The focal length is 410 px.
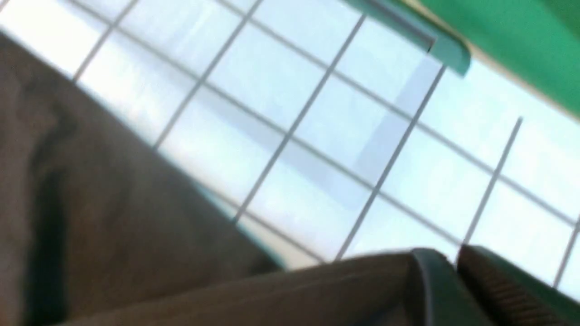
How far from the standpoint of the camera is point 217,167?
168 mm

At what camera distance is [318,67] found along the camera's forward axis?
0.594 feet

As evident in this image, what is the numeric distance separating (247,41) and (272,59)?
0.044 feet

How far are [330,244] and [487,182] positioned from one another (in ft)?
0.244

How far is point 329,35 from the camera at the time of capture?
18.5 cm

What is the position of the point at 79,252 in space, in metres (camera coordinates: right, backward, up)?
(-0.085, -0.161, -0.032)

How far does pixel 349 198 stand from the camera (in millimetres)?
171

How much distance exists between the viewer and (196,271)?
164 mm

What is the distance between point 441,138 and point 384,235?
50 mm

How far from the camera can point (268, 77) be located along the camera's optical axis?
0.584 ft

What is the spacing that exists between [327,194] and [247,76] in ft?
0.201

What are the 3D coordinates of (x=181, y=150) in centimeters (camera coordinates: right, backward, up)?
(-4.8, -16.8, 0.8)

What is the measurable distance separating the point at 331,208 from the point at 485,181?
0.225ft

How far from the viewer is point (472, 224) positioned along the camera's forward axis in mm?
174

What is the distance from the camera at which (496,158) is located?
0.181m

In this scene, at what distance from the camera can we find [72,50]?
6.78 inches

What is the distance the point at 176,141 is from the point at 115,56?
0.045 m

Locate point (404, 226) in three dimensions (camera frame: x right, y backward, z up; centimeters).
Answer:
(4.4, -17.0, -2.3)
